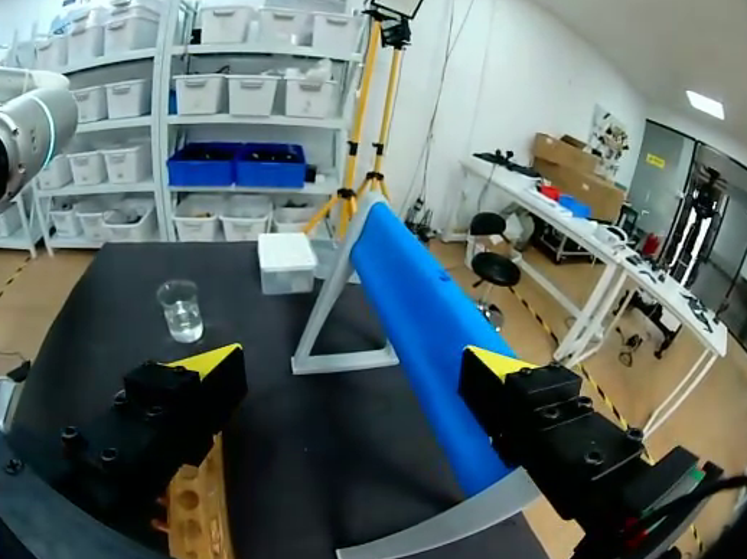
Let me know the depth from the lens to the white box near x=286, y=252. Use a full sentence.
In this image, the depth of the white box near x=286, y=252 is roughly 57.7 cm.

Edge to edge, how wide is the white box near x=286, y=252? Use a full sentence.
The width across the white box near x=286, y=252 works out to 10.3 cm.

